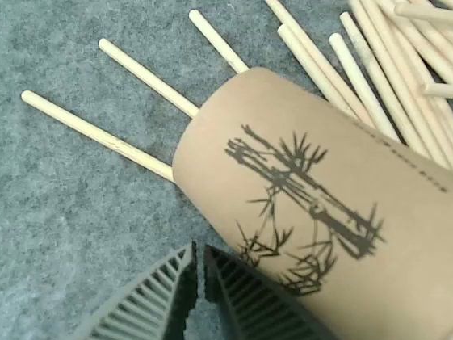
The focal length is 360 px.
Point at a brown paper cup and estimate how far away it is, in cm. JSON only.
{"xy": [371, 233], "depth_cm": 8.9}
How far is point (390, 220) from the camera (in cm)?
8.8
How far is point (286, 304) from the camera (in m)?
0.095
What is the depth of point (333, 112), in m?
0.110
